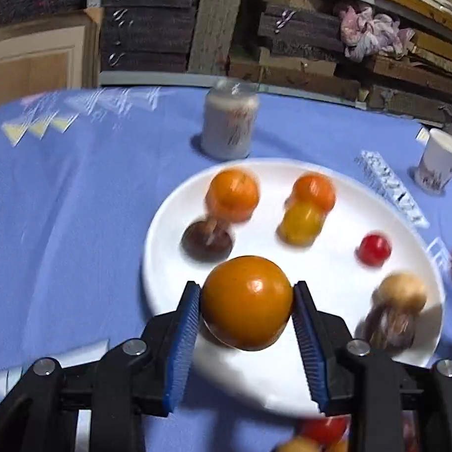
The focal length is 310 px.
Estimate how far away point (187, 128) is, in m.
0.42
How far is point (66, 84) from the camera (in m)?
0.99
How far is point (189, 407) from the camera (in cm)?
17.0
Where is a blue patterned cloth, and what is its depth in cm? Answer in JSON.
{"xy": [50, 211], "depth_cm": 26.6}
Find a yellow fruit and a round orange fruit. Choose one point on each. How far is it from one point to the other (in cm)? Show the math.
Yellow fruit: pixel (299, 223), depth ~ 26.7 cm
Round orange fruit: pixel (246, 302), depth ~ 10.5 cm
Offset across the image ~ 5.3 cm
Depth offset = 26.7 - 10.5 = 16.2 cm
Straight-line distance = sqrt(offset across the image**2 + depth offset**2) = sqrt(5.3**2 + 16.2**2) = 17.0 cm
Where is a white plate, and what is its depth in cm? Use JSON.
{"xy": [170, 230], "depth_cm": 24.7}
